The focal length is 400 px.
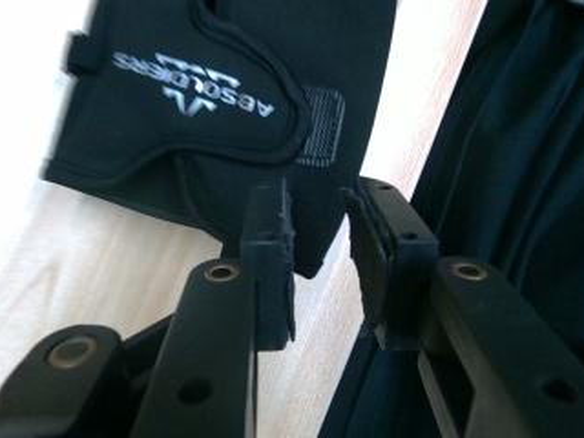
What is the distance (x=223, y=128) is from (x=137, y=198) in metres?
0.037

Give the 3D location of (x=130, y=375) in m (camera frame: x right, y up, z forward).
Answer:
(-0.027, -0.026, 0.067)

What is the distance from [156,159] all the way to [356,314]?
106 mm

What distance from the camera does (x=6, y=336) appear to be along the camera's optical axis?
13.8 centimetres

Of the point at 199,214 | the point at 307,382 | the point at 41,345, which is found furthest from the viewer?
the point at 307,382

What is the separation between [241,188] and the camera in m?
0.128

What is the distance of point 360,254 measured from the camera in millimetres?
106

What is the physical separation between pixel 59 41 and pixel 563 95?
9.21 inches

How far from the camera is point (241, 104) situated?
0.434 feet

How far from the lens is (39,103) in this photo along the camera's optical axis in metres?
0.138

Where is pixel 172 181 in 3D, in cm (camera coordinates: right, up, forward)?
(-4.0, 1.3, 13.4)

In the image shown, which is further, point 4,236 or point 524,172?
point 524,172

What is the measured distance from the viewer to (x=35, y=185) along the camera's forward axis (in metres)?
0.139

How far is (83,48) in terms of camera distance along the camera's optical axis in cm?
12.4

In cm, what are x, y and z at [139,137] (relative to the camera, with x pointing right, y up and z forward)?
(-4.9, 2.6, 12.7)

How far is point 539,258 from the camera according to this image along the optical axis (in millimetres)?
204

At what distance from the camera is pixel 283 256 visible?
0.084 metres

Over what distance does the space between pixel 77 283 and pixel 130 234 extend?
0.083ft

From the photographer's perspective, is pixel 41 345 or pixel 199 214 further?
pixel 199 214

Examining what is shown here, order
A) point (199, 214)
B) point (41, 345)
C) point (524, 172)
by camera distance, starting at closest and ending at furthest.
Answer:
point (41, 345) < point (199, 214) < point (524, 172)

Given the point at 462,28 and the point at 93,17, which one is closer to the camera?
the point at 93,17

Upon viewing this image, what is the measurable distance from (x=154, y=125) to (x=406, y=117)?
0.358 feet

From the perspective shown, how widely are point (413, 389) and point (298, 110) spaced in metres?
0.137
